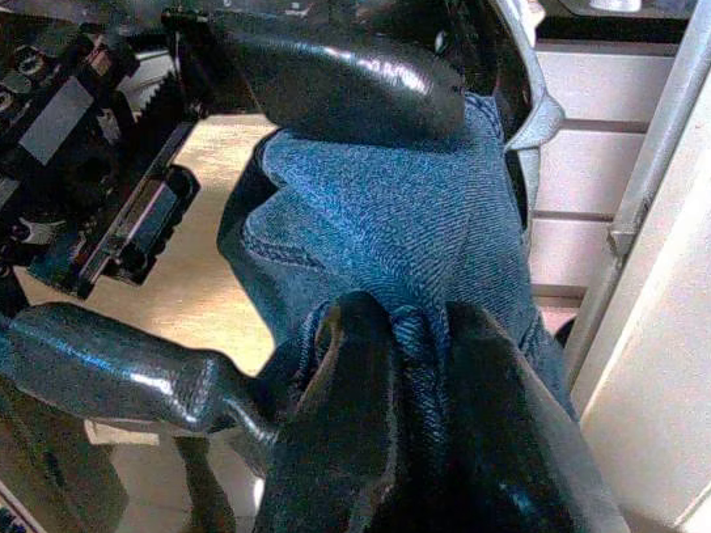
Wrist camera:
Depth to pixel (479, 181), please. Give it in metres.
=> around 0.111 metres
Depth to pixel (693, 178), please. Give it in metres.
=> around 0.286 metres
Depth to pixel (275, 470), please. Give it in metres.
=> around 0.060 metres
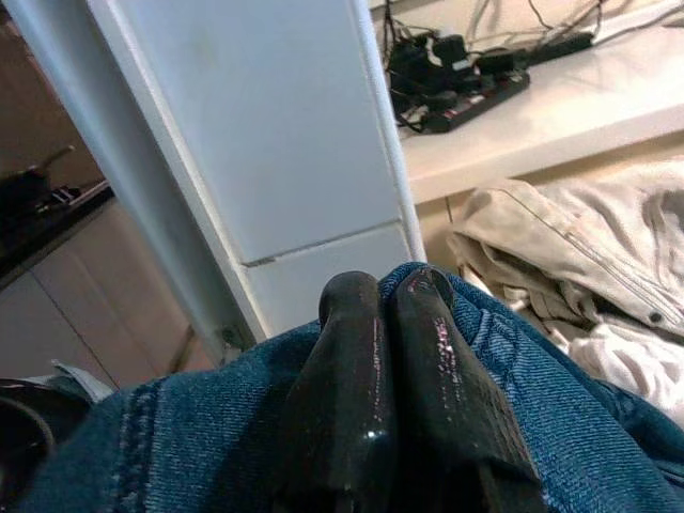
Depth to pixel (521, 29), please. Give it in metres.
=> around 0.849 metres
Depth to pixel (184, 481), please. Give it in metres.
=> around 0.071 metres
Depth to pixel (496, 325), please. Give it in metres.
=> around 0.111 metres
